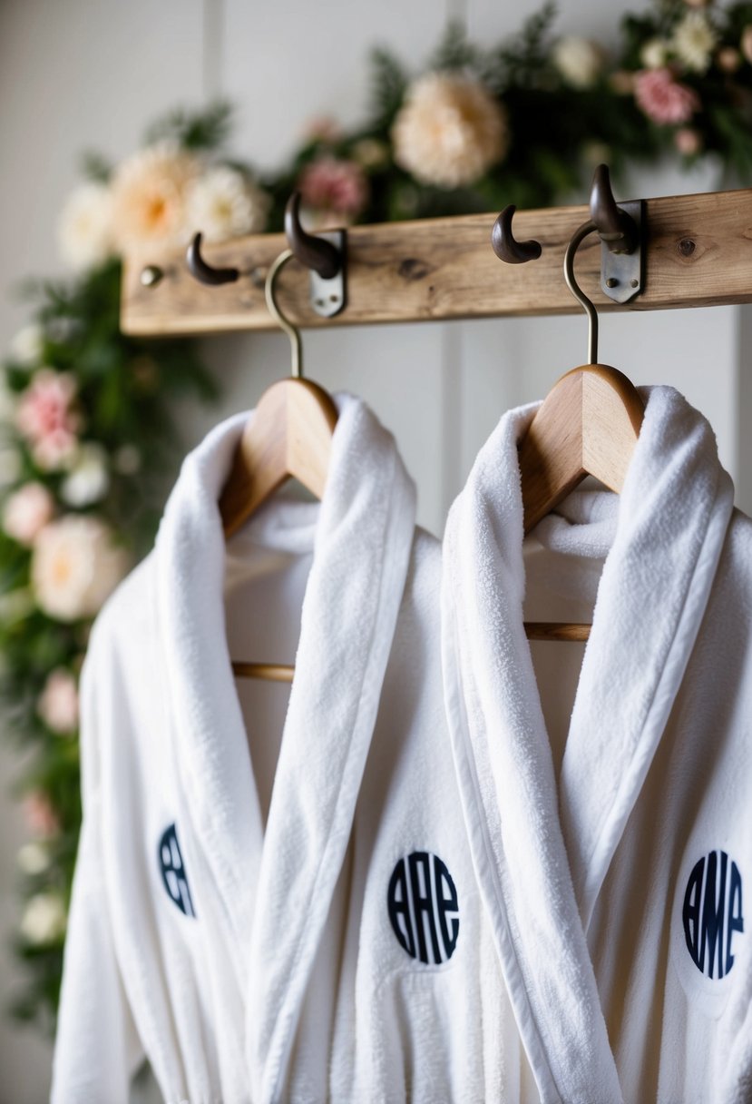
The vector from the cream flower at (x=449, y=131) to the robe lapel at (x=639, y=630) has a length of 21.8 inches.
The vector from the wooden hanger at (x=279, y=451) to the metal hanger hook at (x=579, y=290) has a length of 8.1 inches.
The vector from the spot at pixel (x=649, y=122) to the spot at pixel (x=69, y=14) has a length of 24.6 inches.
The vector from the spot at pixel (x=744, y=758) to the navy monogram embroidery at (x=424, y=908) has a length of 7.7 inches.
